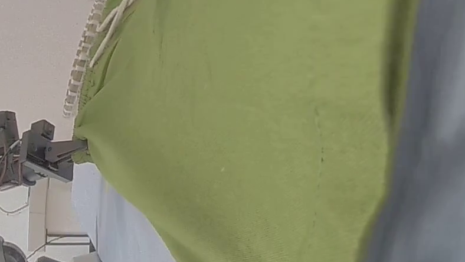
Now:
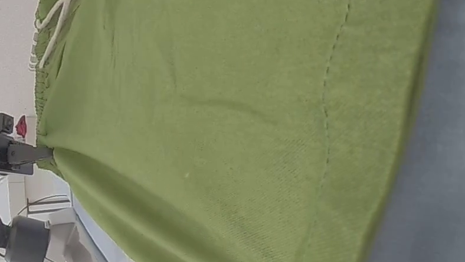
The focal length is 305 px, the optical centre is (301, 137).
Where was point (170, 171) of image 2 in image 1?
[205, 254]
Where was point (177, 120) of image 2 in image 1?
[214, 212]
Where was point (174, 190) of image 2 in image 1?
out of view
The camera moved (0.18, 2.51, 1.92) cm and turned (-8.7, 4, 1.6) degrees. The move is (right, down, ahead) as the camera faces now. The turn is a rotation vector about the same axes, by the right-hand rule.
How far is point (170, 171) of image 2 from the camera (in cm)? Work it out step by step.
Same point in image 1: (205, 254)
Lens distortion: too large to triangulate
Depth by eye ≈ 14.3 cm
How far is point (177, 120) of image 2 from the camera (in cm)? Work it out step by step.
Same point in image 1: (214, 212)
Lens distortion: small
Corrected for the turn = (214, 212) rotated by (8.7, -4, -1.6) degrees = (195, 168)
Parallax in y = 168 - 120 = 48 px
Pixels from centre = 168 - 137 = 31 px
Depth = (focal length · move down - pixels from centre · move ahead) / parallax = (305 · 2.51 - 31 · 1.92) / 48 = (765.55 - 59.52) / 48 = 706.03 / 48 = 14.7 cm
